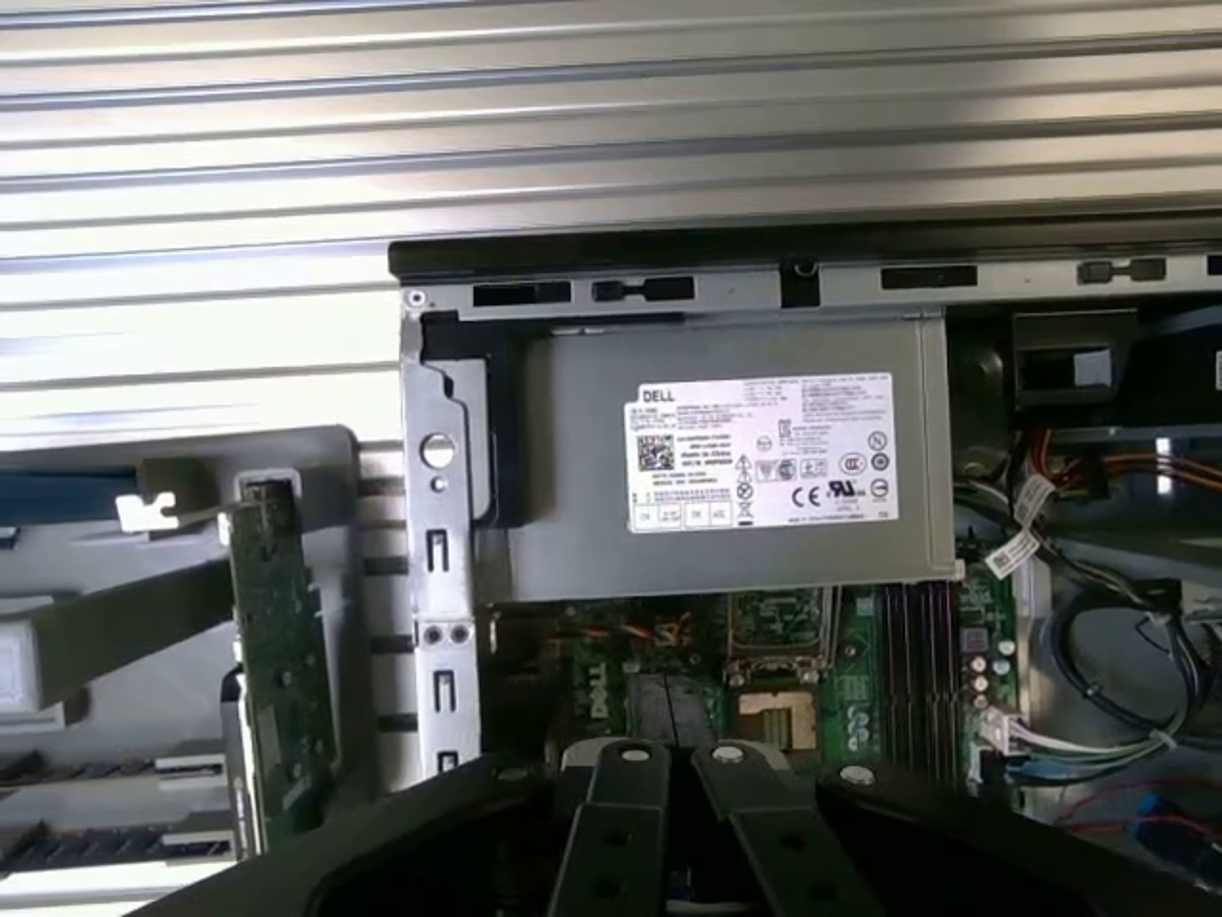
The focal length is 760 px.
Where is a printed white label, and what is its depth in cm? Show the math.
Location: (760, 455)
Edges: (627, 459), (894, 446)
Size in the image = sqrt((894 - 627)^2 + (459 - 446)^2) = 267 px
True size: about 7.7 cm
Distance = focal length * true size / size in the image = 760 * 7.7 / 267 = 21.9 cm
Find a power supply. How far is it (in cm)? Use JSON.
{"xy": [571, 524], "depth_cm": 21.6}
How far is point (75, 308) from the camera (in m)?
0.370
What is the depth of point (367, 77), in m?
0.366
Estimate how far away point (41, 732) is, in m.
0.362
